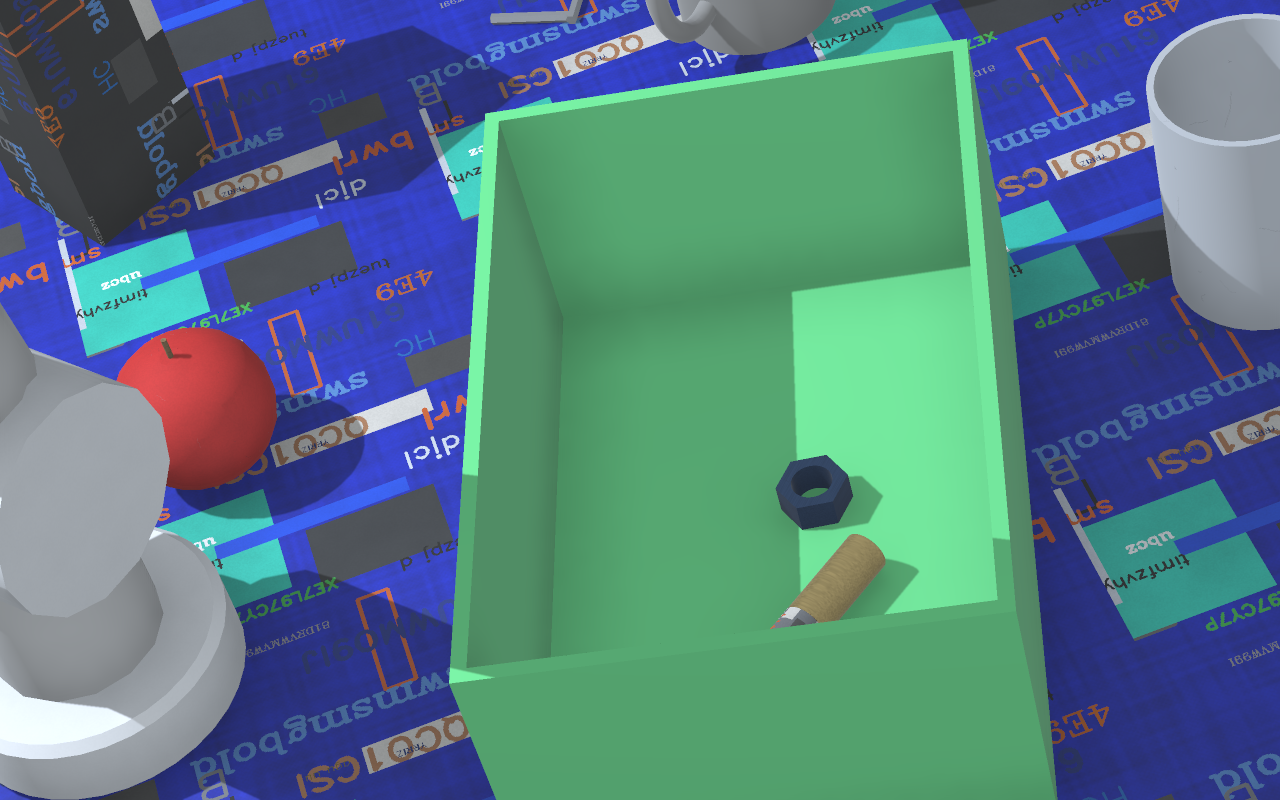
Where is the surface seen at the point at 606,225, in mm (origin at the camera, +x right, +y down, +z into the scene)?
(-14, -74, 1425)

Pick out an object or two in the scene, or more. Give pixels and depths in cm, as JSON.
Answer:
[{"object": "nut", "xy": [810, 479], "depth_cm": 136.3}]

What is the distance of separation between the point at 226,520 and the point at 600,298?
0.613ft

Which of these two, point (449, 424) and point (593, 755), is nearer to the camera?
point (593, 755)

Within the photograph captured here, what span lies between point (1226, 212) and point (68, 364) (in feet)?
1.498

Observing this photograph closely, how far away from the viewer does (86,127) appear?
5.019 feet

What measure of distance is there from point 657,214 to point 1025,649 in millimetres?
324

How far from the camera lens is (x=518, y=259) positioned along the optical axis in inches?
54.47

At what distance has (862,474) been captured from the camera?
1366mm

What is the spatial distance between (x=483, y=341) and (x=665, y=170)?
0.147m

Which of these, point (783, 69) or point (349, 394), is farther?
point (349, 394)

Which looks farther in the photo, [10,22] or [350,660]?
[10,22]

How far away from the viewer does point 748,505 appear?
1.368 metres

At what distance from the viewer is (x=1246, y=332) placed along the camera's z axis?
137.9 centimetres

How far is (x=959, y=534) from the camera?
1333 mm

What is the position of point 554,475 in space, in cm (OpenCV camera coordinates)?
(-3.5, 3.1, 139.6)

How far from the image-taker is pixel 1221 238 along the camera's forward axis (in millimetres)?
1345

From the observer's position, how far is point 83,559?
1265 millimetres
